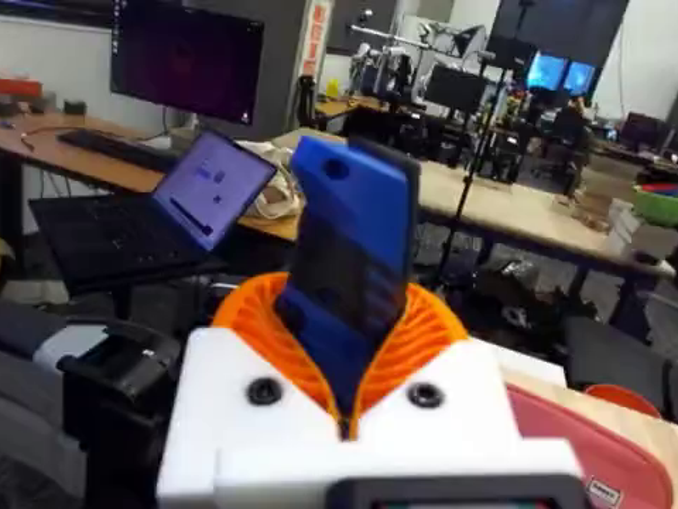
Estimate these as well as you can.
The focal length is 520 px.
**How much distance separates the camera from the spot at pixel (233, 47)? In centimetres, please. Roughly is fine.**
about 171 centimetres

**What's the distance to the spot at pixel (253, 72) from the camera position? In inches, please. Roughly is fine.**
about 67 inches

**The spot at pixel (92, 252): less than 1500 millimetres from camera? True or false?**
true

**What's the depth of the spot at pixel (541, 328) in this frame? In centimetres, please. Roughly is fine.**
about 215 centimetres

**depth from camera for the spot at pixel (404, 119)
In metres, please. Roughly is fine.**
about 3.17 metres

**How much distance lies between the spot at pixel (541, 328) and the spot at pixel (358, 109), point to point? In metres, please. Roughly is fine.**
about 2.23 metres

